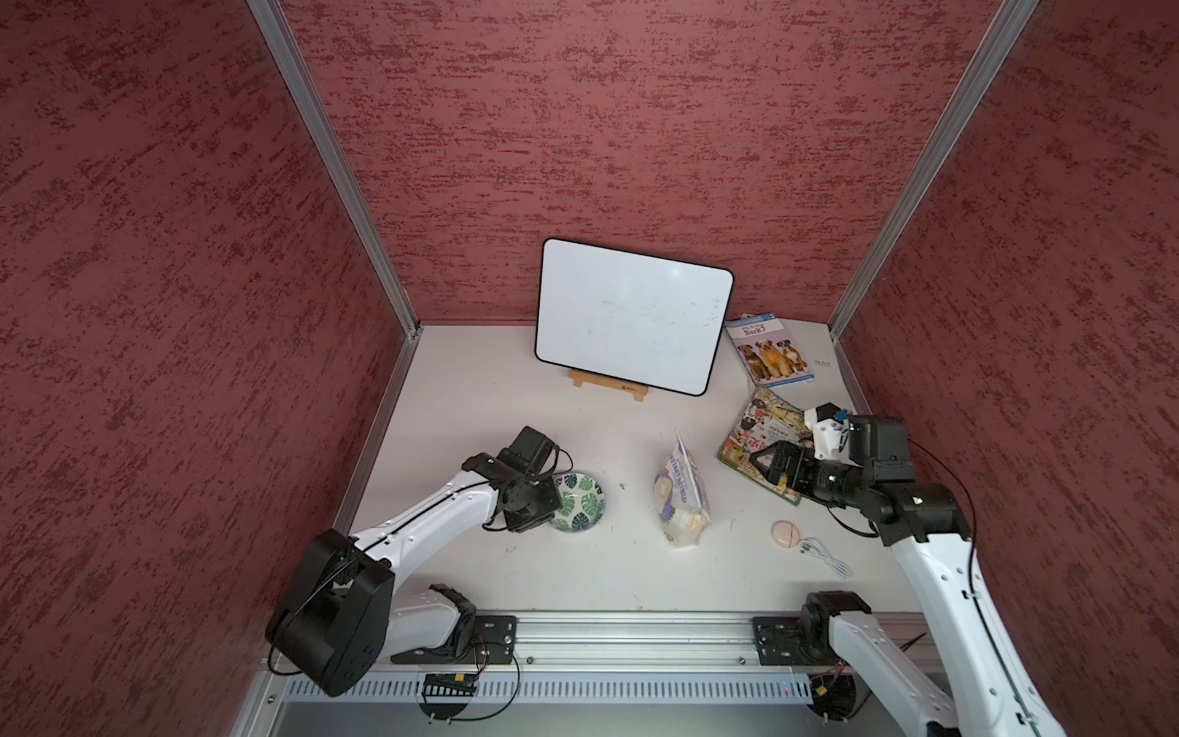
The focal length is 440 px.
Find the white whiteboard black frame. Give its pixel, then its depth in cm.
(651, 324), 97.5 cm
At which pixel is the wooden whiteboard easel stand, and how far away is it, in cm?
(640, 393), 105.1 cm
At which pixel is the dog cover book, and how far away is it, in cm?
(772, 358), 113.1 cm
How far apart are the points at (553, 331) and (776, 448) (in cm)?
57.2
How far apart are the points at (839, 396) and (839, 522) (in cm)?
54.4
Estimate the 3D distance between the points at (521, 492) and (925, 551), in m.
0.492
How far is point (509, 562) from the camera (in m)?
0.848
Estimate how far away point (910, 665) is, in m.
0.541
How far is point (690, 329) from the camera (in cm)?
96.0
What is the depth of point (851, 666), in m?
0.607
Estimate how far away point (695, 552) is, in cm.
84.9
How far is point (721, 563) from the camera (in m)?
0.846
